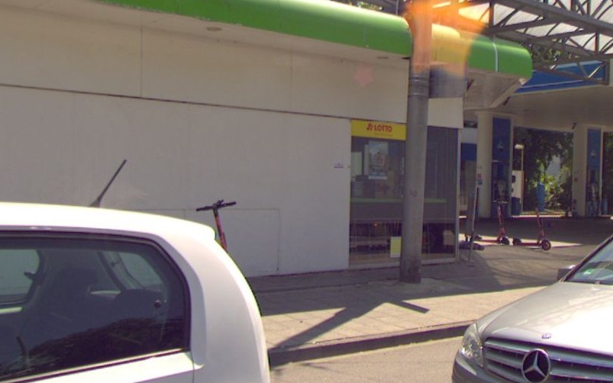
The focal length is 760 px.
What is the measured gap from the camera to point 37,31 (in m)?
9.17

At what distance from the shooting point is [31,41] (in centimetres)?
914

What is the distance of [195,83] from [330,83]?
2428mm

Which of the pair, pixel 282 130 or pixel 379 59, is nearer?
pixel 282 130

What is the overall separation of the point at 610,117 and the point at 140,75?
3057cm

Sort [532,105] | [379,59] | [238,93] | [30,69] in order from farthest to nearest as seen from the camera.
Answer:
[532,105] → [379,59] → [238,93] → [30,69]

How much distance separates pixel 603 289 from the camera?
15.8 feet

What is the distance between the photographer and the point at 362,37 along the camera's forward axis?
35.5 feet

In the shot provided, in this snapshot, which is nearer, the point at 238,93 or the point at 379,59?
the point at 238,93

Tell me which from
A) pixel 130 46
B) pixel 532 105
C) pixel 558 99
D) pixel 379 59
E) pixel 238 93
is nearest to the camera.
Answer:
pixel 130 46

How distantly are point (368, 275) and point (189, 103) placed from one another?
12.6ft

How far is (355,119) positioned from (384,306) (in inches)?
147

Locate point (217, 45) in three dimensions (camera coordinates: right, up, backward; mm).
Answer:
(-1253, 1979, -10706)

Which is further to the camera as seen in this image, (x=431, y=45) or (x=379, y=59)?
(x=379, y=59)

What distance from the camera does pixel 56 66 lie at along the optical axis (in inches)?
367

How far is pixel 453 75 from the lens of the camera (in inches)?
448

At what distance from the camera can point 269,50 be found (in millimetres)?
11258

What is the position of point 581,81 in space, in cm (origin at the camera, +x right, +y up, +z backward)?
(906, 351, -2474)

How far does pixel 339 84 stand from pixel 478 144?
22.2 meters

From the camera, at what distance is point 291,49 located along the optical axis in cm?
1149

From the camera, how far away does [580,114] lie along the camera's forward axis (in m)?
34.8

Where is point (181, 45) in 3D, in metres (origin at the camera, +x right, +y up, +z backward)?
(-1.70, 1.92, -10.37)

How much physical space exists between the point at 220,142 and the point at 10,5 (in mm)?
3215
